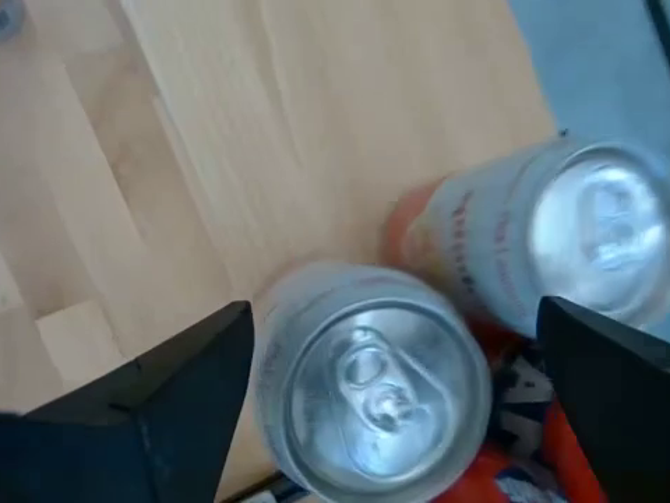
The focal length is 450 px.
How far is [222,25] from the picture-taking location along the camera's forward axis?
0.732ft

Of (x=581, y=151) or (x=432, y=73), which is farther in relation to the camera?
(x=432, y=73)

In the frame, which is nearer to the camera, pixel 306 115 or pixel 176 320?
pixel 306 115

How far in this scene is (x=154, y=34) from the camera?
0.218m

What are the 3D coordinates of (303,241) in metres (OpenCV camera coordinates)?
(-0.015, -0.005, 0.229)

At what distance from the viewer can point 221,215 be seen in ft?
0.733

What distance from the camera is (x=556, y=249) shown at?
121mm

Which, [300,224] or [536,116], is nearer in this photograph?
[300,224]

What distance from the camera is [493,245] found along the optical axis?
0.428 ft

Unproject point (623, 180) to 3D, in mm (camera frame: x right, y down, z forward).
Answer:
(83, -20, 126)

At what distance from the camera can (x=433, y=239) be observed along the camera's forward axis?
168mm

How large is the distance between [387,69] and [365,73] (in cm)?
1.2

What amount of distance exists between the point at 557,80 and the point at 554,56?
71mm

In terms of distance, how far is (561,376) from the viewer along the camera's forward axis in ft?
0.305

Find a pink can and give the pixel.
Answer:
(374,369)

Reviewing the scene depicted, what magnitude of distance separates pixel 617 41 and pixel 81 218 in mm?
1607

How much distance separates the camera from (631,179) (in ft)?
0.418

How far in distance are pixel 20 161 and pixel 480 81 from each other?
12.85 inches
